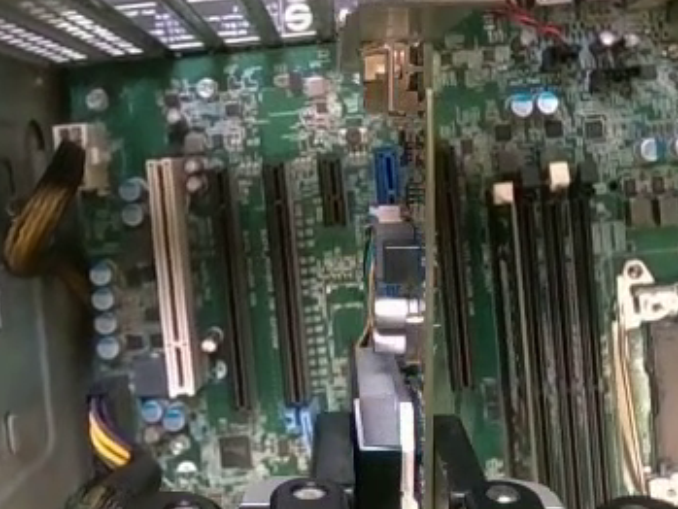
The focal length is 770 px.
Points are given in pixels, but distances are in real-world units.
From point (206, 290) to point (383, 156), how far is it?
0.082m

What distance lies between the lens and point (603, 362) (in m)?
0.285

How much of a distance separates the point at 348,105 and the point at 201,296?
0.089 m

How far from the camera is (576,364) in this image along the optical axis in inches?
11.24

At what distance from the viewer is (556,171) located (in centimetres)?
26.3

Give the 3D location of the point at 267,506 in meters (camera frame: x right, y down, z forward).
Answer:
(-0.010, 0.036, 0.112)

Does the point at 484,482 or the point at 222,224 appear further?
the point at 222,224

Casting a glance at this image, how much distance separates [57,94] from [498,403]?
0.659ft

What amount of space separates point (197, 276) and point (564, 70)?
0.155 metres

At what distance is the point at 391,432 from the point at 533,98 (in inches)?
7.00

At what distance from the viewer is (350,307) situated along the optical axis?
287 mm

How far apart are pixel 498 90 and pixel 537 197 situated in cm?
4.2

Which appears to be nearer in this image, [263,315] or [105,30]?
[105,30]

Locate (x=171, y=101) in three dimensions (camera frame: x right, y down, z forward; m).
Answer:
(-0.062, -0.057, 0.280)

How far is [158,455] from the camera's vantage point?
0.958ft

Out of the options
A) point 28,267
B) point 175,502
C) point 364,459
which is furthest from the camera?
point 28,267

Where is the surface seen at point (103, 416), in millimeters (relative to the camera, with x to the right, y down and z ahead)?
(-80, 55, 262)

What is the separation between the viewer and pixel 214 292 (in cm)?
28.6

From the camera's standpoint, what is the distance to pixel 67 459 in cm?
27.0

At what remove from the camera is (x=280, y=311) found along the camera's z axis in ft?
0.926

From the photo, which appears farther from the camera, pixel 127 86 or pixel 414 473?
pixel 127 86

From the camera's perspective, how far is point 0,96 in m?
0.242

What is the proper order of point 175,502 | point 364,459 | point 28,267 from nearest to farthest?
point 175,502
point 364,459
point 28,267
